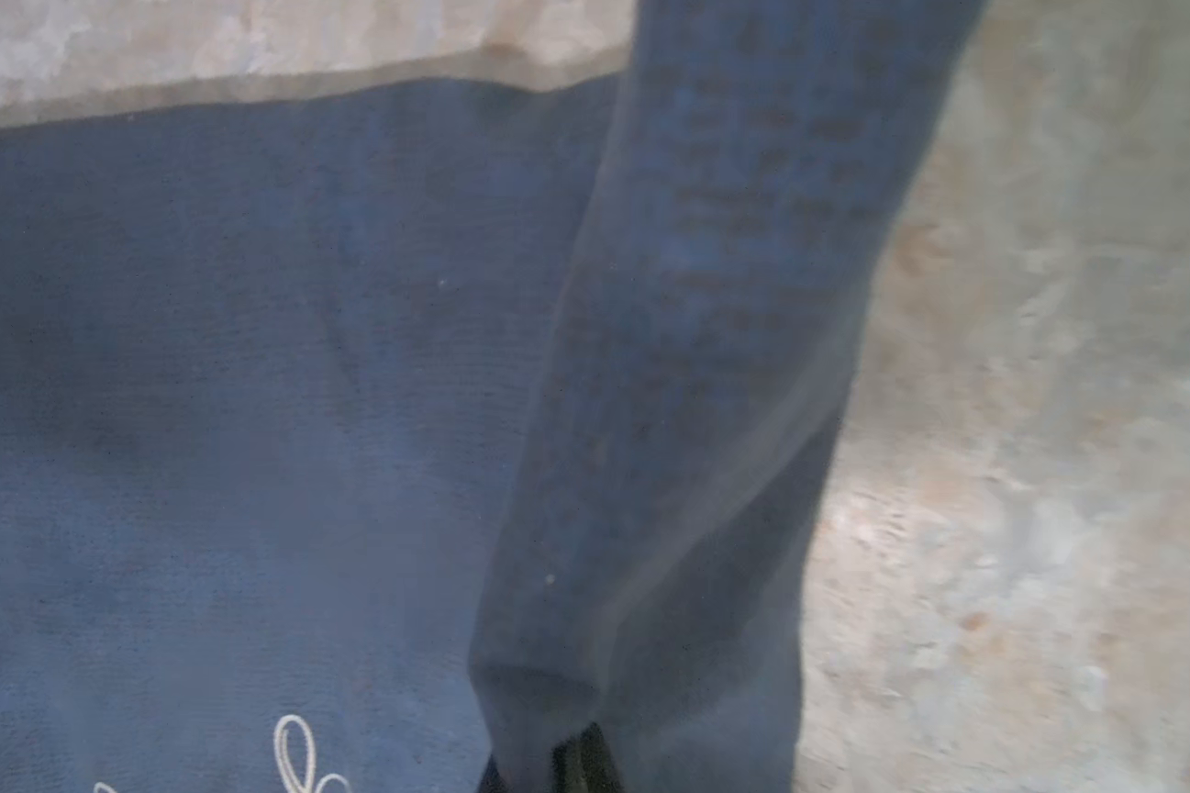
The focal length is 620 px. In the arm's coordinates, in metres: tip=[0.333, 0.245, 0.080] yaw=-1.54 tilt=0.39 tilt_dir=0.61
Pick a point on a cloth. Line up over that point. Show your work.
Cloth: pixel (257, 459)
Where the gripper would land: (554, 741)
Offset right in the image ≈ -0.093 m
Offset up in the image ≈ 0.023 m
Image right, in the arm's axes = (cos(yaw), sin(yaw)) = (cos(-1.54), sin(-1.54)) = (0.031, -1.000)
Image up, in the arm's axes = (-sin(yaw), cos(yaw)) = (1.000, 0.031)
Move = offset right * image right + offset up * image up = -0.093 * (0.031, -1.000) + 0.023 * (1.000, 0.031) = (0.020, 0.094) m
New position = tip + move = (0.333, 0.245) + (0.020, 0.094) = (0.353, 0.339) m
Distance to move = sqrt(0.020^2 + 0.094^2) = 0.096 m
Already lined up (within 0.02 m)? 0.096 >= 0.02, so no
